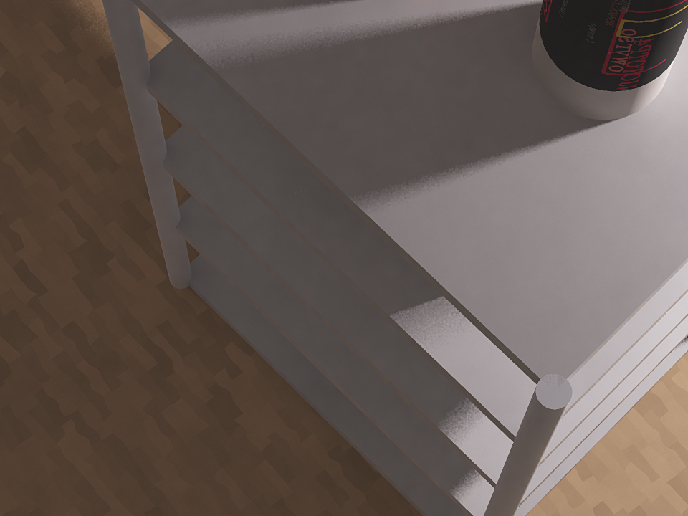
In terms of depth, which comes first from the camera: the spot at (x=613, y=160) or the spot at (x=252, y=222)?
the spot at (x=613, y=160)
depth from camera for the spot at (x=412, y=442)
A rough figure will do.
1.4 m
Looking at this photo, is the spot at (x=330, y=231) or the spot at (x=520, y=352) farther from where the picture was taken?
the spot at (x=330, y=231)
